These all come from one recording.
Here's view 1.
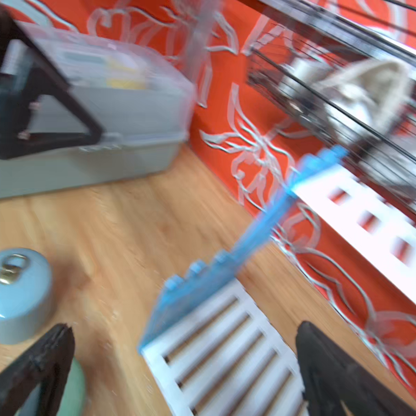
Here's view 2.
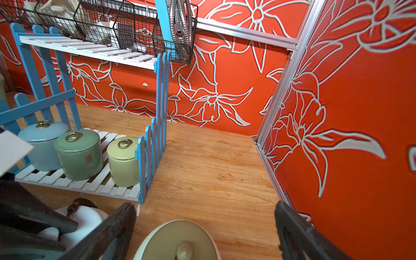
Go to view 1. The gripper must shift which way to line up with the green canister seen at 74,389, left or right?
left
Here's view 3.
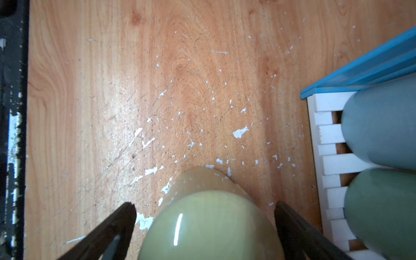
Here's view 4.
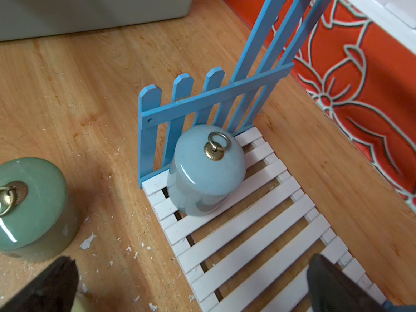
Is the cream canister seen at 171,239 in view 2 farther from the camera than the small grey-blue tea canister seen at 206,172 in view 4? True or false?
False.
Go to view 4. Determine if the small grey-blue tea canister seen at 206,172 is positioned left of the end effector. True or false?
False.
